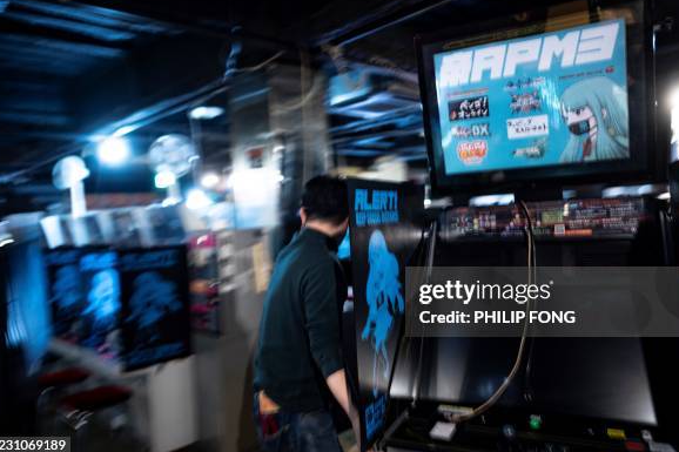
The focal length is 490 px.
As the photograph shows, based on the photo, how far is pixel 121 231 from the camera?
5.50m

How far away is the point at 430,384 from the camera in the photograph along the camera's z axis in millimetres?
2163

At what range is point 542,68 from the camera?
6.78 ft

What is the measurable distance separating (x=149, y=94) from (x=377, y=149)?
601cm

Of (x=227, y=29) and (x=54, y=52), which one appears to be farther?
(x=54, y=52)

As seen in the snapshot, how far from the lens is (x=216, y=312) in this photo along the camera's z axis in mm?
3960

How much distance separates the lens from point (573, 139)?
2.09m

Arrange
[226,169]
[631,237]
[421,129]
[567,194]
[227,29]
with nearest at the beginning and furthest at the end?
1. [631,237]
2. [567,194]
3. [227,29]
4. [226,169]
5. [421,129]

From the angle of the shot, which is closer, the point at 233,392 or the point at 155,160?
the point at 233,392

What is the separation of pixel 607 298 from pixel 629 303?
0.08 meters

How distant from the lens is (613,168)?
204 cm

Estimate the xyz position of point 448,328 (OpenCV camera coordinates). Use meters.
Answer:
(0.51, 0.48, 2.27)

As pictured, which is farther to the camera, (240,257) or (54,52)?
(54,52)

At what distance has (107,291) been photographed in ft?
12.4

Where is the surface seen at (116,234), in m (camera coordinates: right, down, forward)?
(-2.55, 0.09, 5.57)

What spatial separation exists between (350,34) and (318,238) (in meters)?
1.86

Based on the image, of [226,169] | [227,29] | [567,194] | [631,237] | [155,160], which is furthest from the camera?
[155,160]

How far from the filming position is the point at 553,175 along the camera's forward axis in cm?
215

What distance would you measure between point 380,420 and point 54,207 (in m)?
12.7

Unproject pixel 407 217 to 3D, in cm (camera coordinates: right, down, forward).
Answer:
(32, -4, 230)

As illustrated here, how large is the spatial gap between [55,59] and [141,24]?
261 cm

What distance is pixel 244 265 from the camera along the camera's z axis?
160 inches

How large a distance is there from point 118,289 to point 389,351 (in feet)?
8.13
